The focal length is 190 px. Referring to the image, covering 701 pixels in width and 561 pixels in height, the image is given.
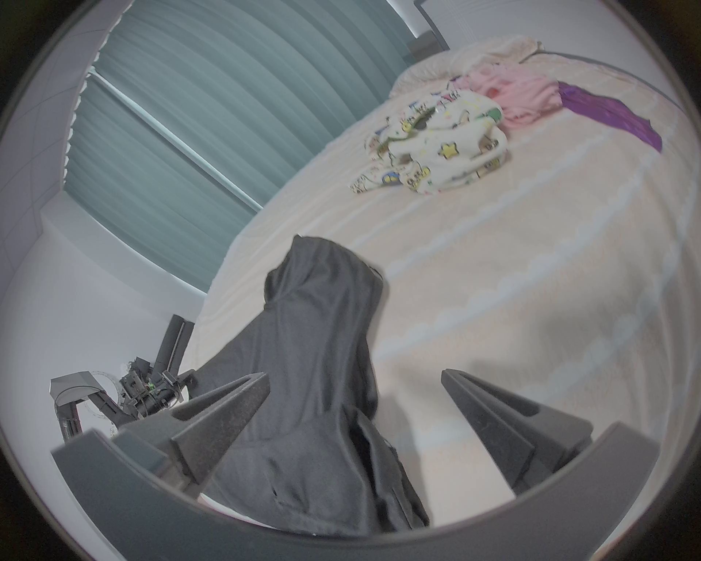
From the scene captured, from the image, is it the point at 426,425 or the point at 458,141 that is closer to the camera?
the point at 426,425

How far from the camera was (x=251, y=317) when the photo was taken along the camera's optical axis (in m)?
0.381

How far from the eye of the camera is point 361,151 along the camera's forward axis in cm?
49.3

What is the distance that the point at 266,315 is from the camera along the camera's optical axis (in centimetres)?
32.4

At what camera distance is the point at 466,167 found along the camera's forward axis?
174 millimetres

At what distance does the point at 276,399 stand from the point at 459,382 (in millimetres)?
221

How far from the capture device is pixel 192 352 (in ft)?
2.125

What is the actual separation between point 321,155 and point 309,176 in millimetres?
246

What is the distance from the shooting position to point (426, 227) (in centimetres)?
20.2

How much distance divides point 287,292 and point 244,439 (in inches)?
9.49

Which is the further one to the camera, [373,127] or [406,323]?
[373,127]

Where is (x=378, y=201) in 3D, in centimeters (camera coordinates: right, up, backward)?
(4.5, 12.7, -29.1)

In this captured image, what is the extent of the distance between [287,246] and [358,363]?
35.9 cm

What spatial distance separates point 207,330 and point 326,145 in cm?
141.0

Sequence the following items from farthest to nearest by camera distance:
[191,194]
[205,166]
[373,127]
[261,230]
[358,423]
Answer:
[191,194] > [205,166] > [261,230] > [373,127] > [358,423]

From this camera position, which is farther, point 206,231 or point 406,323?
point 206,231

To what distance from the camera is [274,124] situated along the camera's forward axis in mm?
1061

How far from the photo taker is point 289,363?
22.6 cm

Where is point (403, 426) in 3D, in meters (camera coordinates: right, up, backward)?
(0.040, -0.110, -0.119)

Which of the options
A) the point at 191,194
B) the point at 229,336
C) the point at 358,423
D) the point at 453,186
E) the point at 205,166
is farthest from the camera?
the point at 191,194

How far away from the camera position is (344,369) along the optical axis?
0.166 m

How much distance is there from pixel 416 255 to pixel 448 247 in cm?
3.4

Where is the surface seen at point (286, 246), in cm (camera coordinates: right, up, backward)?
(-15.9, 8.5, -45.4)
